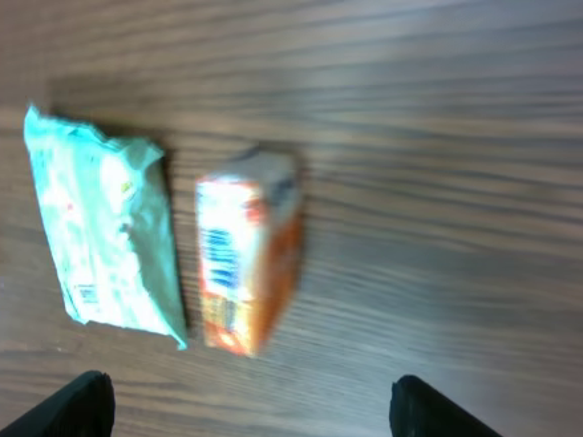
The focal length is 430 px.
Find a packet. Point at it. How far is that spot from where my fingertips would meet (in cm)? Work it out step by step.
Where the fingertips would meet: at (254, 395), depth ≈ 9.5 cm
Packet: at (101, 191), depth ≈ 19.5 cm
Ahead = object depth - fingertip depth = 19.5 - 9.5 = 10.0 cm
Right of the fingertips ≈ -7.0 cm
Down from the fingertips ≈ -5.5 cm
Straight-line distance = √(ahead² + right² + down²) = √(10.0² + (-7.0)² + (-5.5)²) = 13.4 cm
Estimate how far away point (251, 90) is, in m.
0.190
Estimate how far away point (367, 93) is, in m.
0.175
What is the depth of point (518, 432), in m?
0.201
